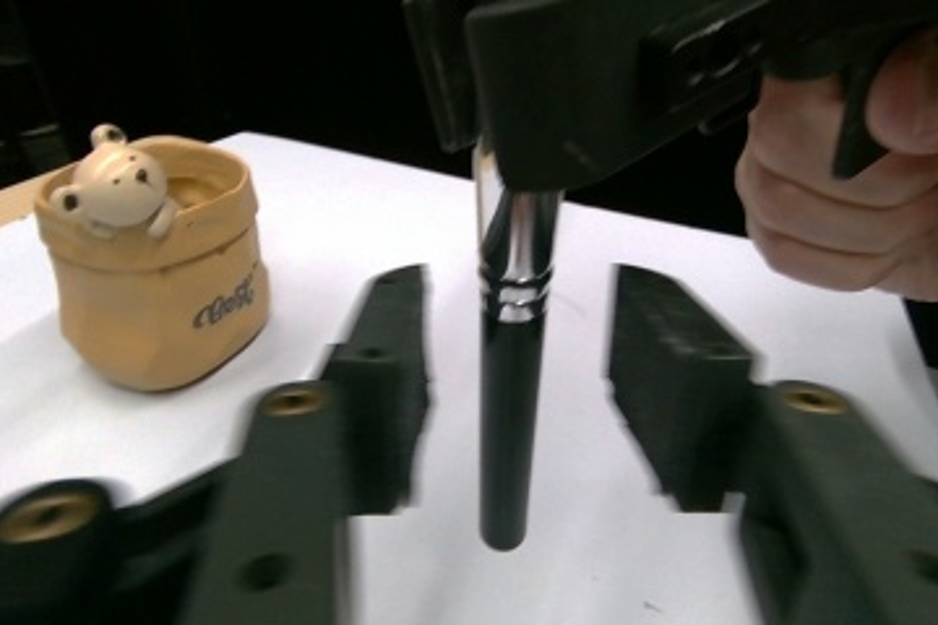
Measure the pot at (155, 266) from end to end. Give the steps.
Actual size ≈ 9.8 cm
Edge pixels: (129, 140), (187, 383)
Apparent size = sqrt((187 - 129)^2 + (383 - 140)^2) = 250 px
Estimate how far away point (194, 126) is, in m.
1.250
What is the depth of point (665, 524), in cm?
20.6
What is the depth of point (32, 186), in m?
0.402
